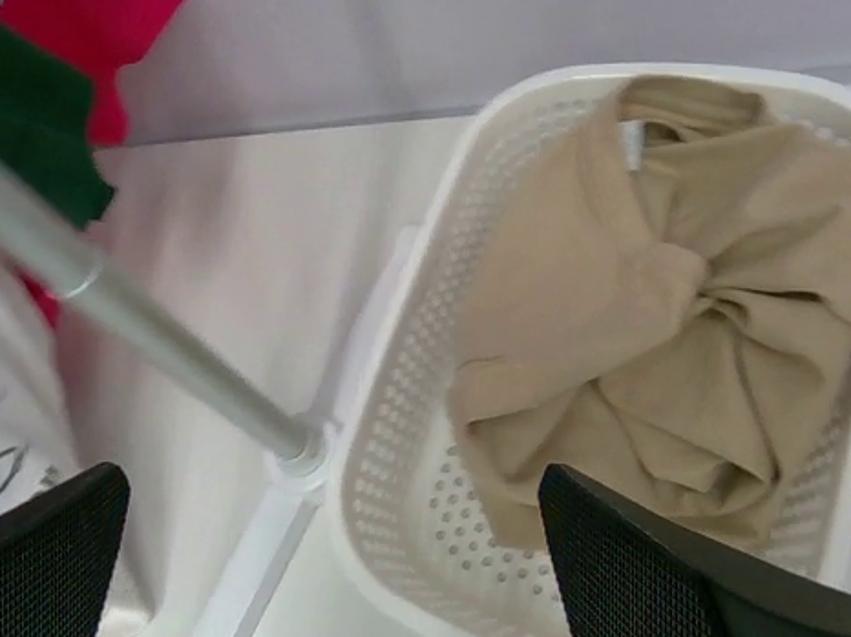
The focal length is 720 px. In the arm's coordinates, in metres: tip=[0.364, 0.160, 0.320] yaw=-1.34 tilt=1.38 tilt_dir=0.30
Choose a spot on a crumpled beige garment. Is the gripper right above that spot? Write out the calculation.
Crumpled beige garment: pixel (680, 351)
Spot straight below the gripper: (502, 634)
Offset right in the image ≈ 0.107 m
Offset up in the image ≈ 0.132 m
Image right, in the arm's axes = (cos(yaw), sin(yaw)) = (cos(-1.34), sin(-1.34)) = (0.229, -0.973)
Image up, in the arm's axes = (-sin(yaw), cos(yaw)) = (0.973, 0.229)
Move = offset right × image right + offset up × image up = 0.107 × (0.229, -0.973) + 0.132 × (0.973, 0.229) = (0.153, -0.074) m
Target = tip + move = (0.364, 0.160) + (0.153, -0.074) = (0.517, 0.086) m
Length of the move = √(0.153² + (-0.074)²) = 0.170 m
Lined up (within 0.02 m)? 0.170 ≥ 0.02, so no
